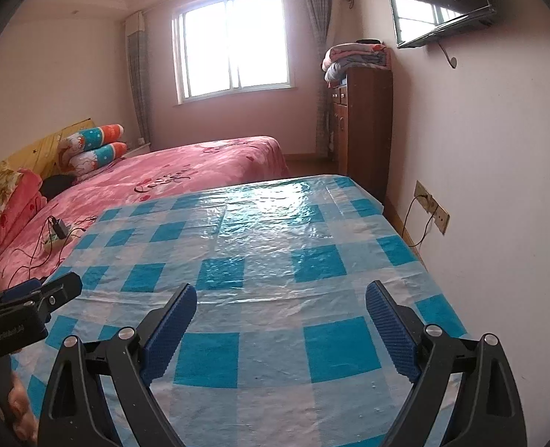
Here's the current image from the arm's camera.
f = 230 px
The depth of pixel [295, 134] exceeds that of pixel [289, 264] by 218.3 cm.
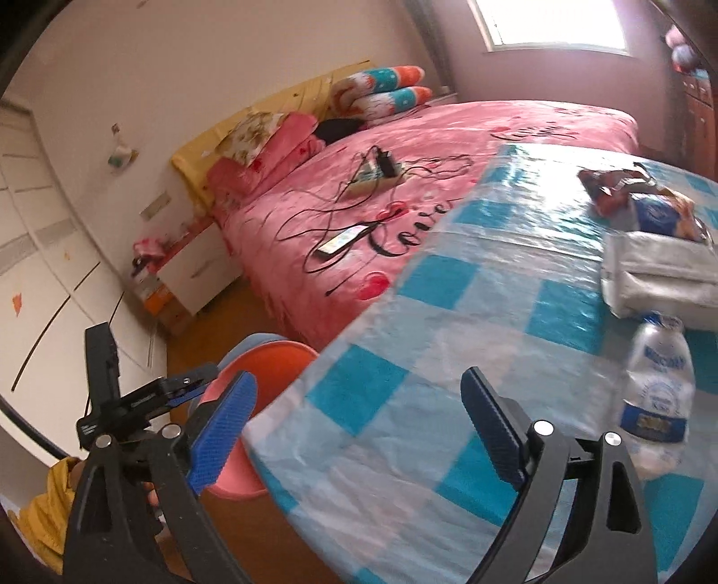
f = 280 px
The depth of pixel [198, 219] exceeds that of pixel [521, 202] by 143.8 cm.
